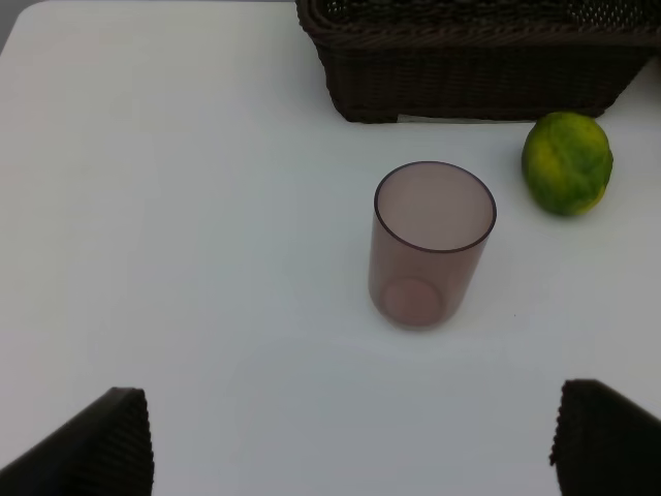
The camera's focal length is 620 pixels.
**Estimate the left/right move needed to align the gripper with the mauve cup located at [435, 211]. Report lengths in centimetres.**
Right by 5.7 centimetres.

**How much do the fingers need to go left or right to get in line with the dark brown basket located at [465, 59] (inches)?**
Right by 3.7 inches.

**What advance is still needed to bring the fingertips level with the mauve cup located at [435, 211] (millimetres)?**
About 245 millimetres.

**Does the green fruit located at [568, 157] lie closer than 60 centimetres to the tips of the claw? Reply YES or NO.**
YES.

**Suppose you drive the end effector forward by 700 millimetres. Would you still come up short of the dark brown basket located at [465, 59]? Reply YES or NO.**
NO.

